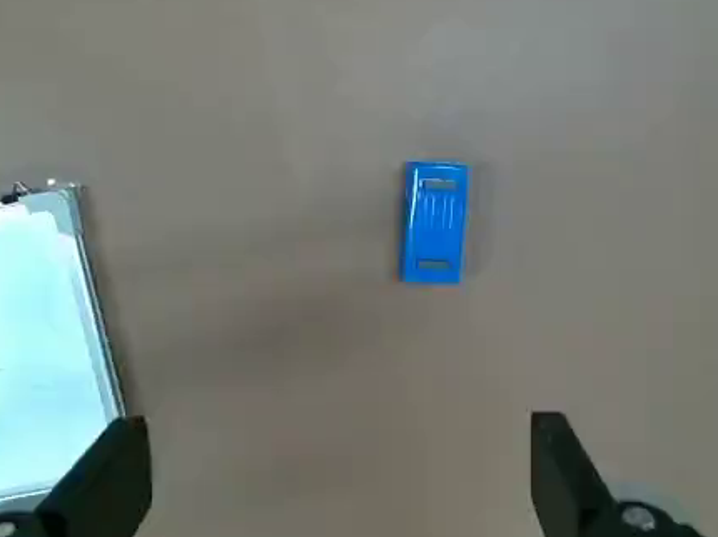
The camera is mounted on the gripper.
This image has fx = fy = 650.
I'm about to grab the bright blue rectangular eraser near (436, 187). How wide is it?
around 2.1 inches
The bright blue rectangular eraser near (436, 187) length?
around 4.2 inches
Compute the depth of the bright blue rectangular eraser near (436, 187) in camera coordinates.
around 22.2 inches
